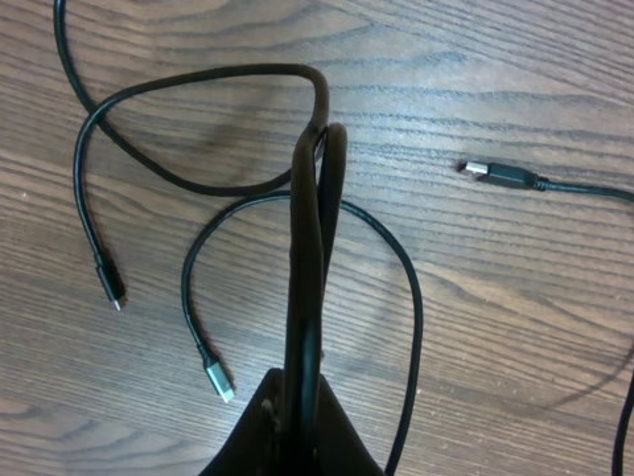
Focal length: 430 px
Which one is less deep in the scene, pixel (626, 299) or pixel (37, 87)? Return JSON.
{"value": "pixel (37, 87)"}

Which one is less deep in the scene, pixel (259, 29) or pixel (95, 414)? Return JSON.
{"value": "pixel (259, 29)"}

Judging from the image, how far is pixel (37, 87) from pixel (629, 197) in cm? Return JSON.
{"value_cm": 34.4}

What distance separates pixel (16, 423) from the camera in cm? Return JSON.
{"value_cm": 27.5}

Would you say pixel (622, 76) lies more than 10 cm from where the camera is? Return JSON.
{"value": true}

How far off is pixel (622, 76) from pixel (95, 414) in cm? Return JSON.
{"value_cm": 38.2}

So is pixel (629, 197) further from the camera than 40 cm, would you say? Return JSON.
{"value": false}

